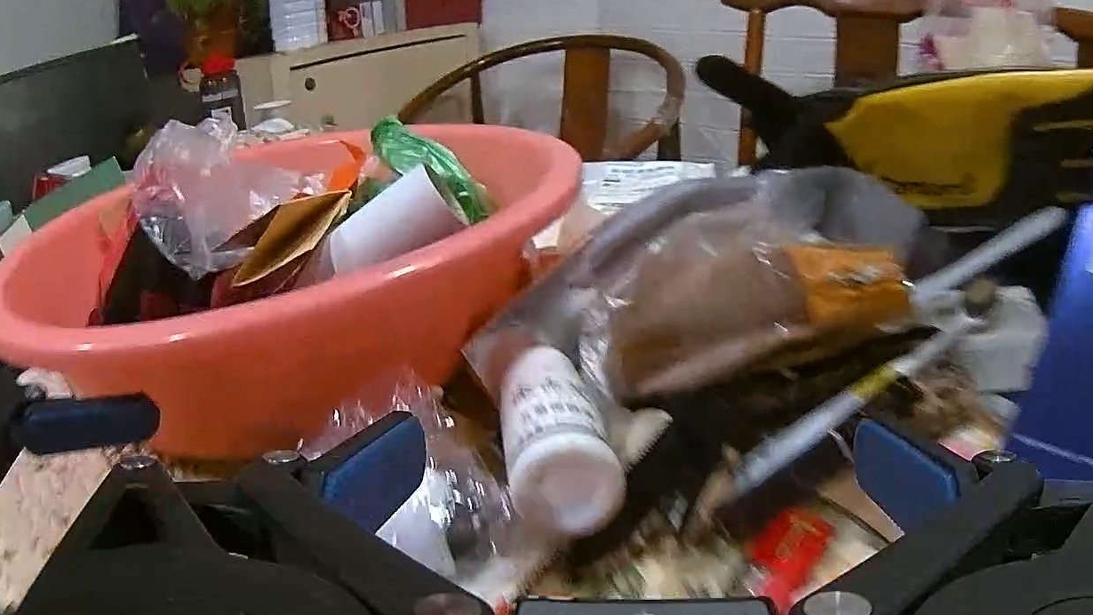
In the real world, how wide is the white bottle near (562, 468)?
(A) 1.4 inches (B) 0.6 inches
=> (A)
Estimate the true distance between the pink basin near (241, 380) and the white bottle near (562, 468).
(A) 11.0 inches (B) 5.1 inches (C) 23.7 inches
=> (B)
What's the range from the camera to the white bottle near (562, 468)?
(A) 4.4 inches (B) 8.1 inches
=> (B)
